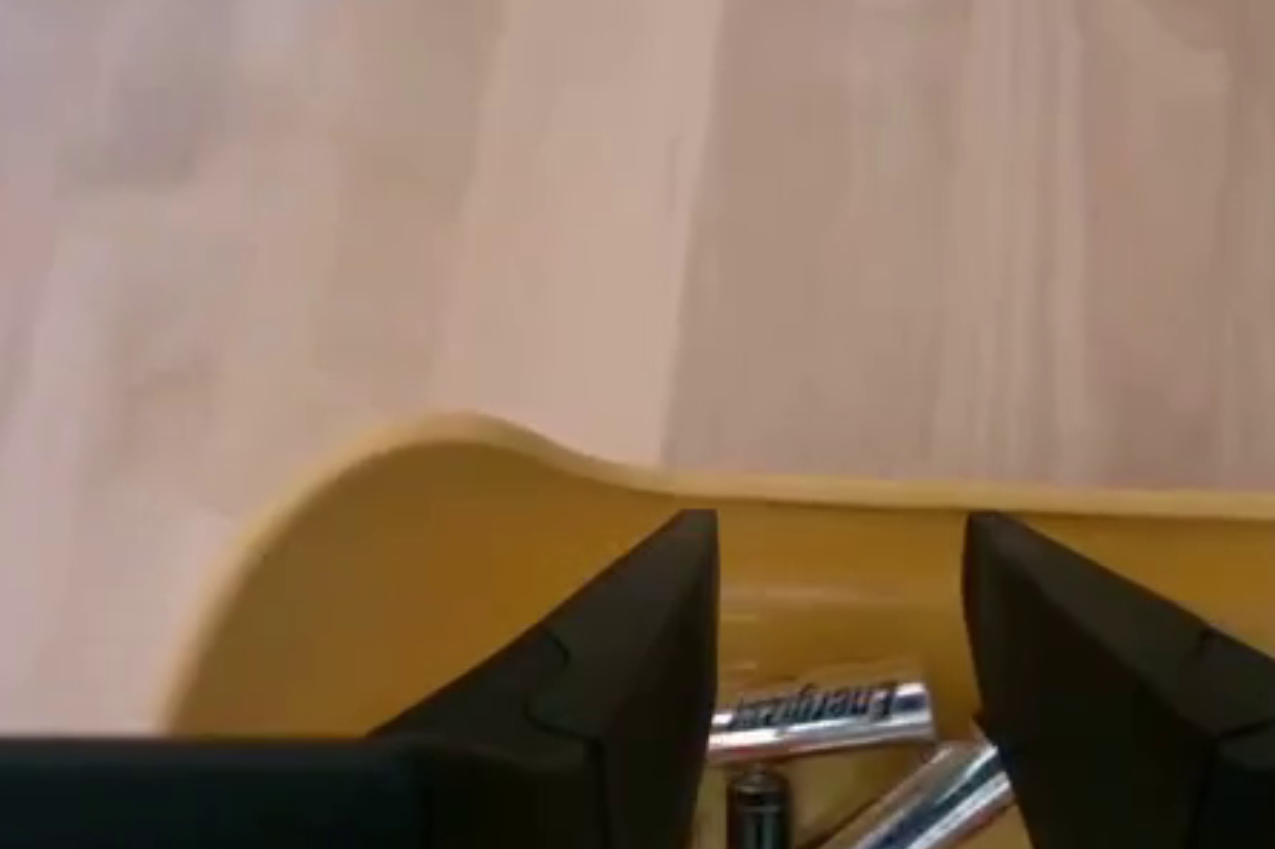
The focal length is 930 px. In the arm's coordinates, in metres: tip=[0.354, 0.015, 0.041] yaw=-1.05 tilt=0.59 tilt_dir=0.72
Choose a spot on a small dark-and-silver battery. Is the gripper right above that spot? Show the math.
Small dark-and-silver battery: pixel (756, 784)
Going straight down, the gripper lands at: (873, 571)
Gap right in the picture ≈ -0.020 m
Gap up in the picture ≈ -0.032 m
Picture right, in the arm's axes = (cos(yaw), sin(yaw)) = (cos(-1.05), sin(-1.05)) = (0.498, -0.867)
Picture up, in the arm's axes = (-sin(yaw), cos(yaw)) = (0.867, 0.498)
Move = gap right × picture right + gap up × picture up = -0.020 × (0.498, -0.867) + (-0.032) × (0.867, 0.498) = (-0.038, 0.001) m
Target = tip + move = (0.354, 0.015) + (-0.038, 0.001) = (0.316, 0.016) m
Length of the move = √((-0.038)² + 0.001²) = 0.038 m
Lined up (within 0.02 m)? 0.038 ≥ 0.02, so no
